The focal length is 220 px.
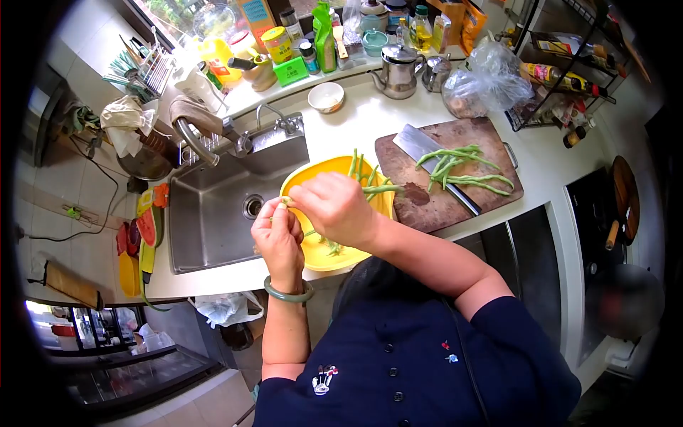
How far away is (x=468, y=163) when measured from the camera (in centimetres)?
52.8

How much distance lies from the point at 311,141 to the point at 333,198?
19.27 inches

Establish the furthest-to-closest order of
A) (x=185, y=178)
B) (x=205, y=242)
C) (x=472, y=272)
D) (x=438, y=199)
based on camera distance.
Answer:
(x=185, y=178)
(x=205, y=242)
(x=438, y=199)
(x=472, y=272)

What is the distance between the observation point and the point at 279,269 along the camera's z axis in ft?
0.862

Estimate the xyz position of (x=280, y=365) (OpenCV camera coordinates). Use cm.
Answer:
(-11.1, 26.4, 27.8)

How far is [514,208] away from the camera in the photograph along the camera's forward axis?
1.739 ft

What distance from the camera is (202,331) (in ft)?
4.298

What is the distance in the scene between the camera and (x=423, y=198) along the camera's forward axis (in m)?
0.528

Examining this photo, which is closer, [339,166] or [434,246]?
[434,246]

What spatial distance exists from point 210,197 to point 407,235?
3.069 ft

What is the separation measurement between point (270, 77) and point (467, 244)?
179.2 centimetres

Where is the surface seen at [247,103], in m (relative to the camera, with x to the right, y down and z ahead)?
(-0.341, -0.346, 0.627)

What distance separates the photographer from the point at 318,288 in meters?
1.387

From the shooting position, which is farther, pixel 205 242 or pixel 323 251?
pixel 205 242

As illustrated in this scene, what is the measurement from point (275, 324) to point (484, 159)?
0.625 metres

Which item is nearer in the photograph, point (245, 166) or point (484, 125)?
point (484, 125)

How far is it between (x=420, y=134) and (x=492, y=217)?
32.0cm

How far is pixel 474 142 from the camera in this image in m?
0.541

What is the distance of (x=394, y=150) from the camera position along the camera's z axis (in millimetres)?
567

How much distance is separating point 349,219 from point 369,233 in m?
0.039

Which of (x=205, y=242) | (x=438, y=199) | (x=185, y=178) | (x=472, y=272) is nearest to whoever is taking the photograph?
(x=472, y=272)

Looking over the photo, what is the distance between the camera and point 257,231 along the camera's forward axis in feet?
0.866

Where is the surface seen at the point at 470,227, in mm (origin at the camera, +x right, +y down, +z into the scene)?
(335, 59, 534)
